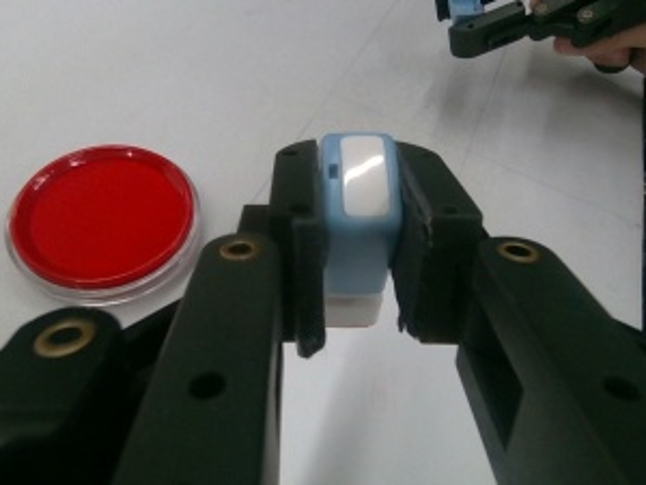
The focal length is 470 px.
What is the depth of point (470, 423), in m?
0.189
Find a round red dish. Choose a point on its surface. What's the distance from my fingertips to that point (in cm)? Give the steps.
Where the fingertips would meet: at (341, 206), depth: about 10.8 cm
Round red dish: at (104, 212), depth: about 20.5 cm
Ahead = object depth - fingertip depth = 20.5 - 10.8 = 9.7 cm
Right of the fingertips: about -10.0 cm
Down from the fingertips: about -0.2 cm
Total distance = sqrt(ahead^2 + right^2 + down^2) = sqrt(9.7^2 + (-10.0)^2 + (-0.2)^2) = 13.9 cm
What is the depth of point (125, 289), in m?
0.188
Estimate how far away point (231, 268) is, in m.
0.074
